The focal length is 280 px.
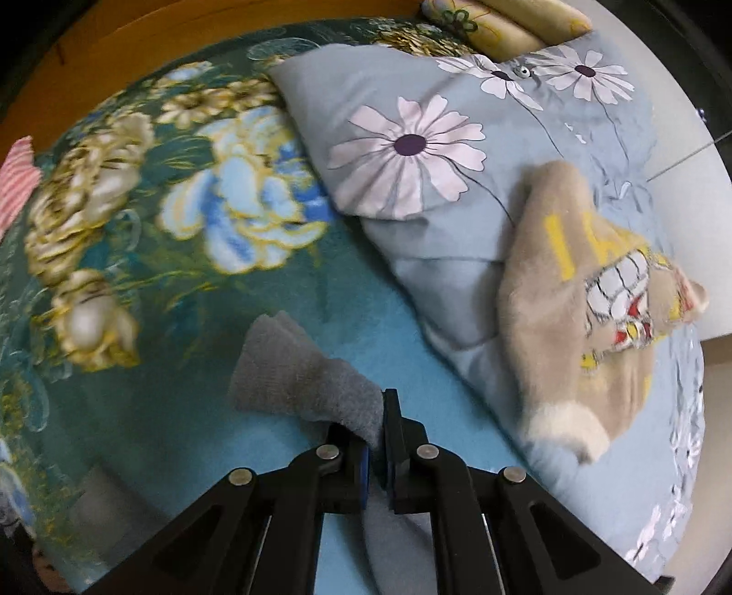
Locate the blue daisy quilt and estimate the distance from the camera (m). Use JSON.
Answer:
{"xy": [435, 192], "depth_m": 0.213}

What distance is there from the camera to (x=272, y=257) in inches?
9.12

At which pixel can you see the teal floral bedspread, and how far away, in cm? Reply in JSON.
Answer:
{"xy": [137, 228], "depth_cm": 19.6}

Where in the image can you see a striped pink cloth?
(16, 179)

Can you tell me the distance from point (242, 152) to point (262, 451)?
292 mm

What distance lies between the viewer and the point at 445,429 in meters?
0.24

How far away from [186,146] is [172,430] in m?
0.29

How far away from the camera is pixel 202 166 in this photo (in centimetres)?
22.4

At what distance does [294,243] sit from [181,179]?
0.15 m

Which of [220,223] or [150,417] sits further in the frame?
[220,223]

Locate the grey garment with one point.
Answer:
[306, 389]

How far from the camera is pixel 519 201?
22.9 centimetres

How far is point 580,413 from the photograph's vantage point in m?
0.22

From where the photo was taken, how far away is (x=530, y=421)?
0.20m

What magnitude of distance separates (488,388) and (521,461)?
126 millimetres

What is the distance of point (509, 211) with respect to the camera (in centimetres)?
22.4

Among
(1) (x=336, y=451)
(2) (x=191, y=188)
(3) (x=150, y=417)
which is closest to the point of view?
(1) (x=336, y=451)

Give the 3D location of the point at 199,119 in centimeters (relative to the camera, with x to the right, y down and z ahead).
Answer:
(-20.7, -24.1, 22.7)

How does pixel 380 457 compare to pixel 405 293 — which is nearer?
pixel 380 457

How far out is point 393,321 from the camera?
0.817ft

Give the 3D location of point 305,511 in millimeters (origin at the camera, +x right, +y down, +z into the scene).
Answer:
(-15, 43, 52)
